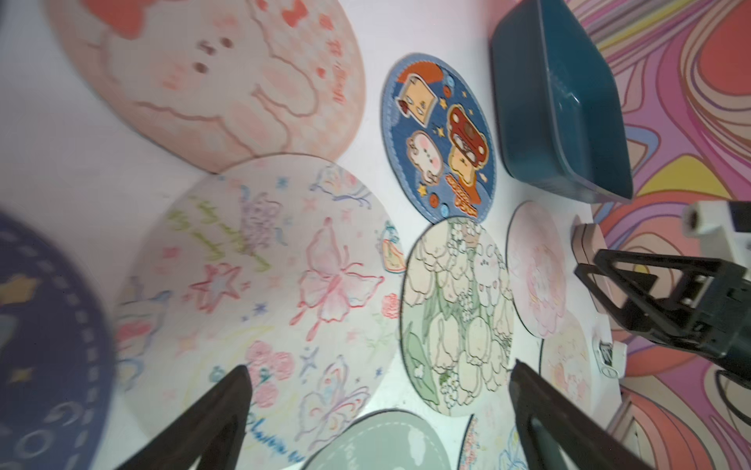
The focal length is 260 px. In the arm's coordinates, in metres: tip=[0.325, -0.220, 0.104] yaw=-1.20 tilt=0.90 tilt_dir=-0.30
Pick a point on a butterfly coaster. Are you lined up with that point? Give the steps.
Butterfly coaster: pixel (264, 284)
Spot straight below the gripper: (288, 340)
Offset right in the image ≈ -0.017 m
Offset up in the image ≈ 0.031 m
Image right, in the arm's axes = (cos(yaw), sin(yaw)) = (cos(-1.20), sin(-1.20)) = (0.362, -0.932)
Image up, in the arm's axes = (-sin(yaw), cos(yaw)) = (0.932, 0.362)
Move = offset right · image right + offset up · image up = -0.017 · (0.362, -0.932) + 0.031 · (0.932, 0.362) = (0.023, 0.027) m
New position = tip + move = (0.325, -0.220) + (0.023, 0.027) = (0.348, -0.193) m
Distance to move = √(0.023² + 0.027²) = 0.035 m
Lined up (within 0.02 m)? 0.035 ≥ 0.02, so no
